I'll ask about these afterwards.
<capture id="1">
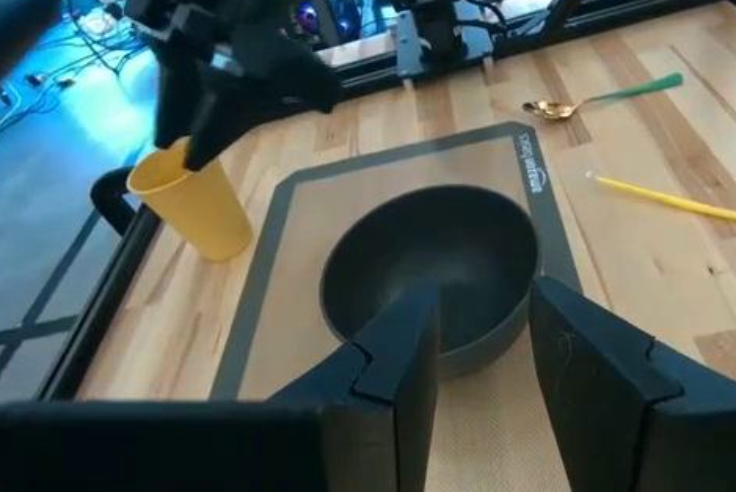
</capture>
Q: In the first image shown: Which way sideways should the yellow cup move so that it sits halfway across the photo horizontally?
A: right
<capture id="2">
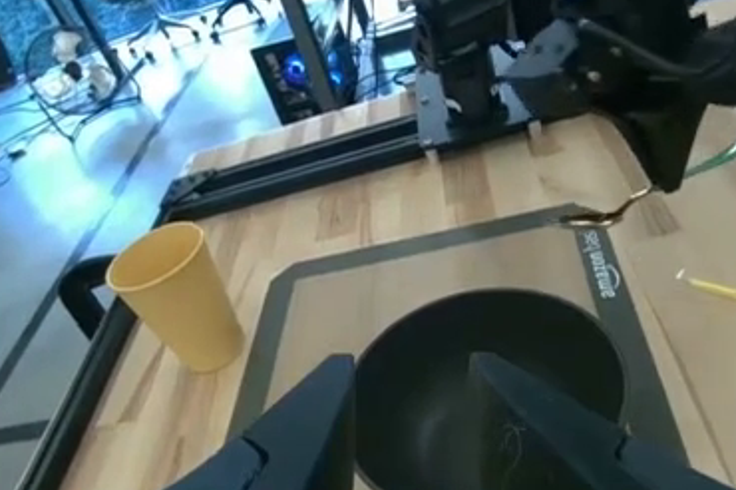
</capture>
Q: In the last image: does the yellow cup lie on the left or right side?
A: left
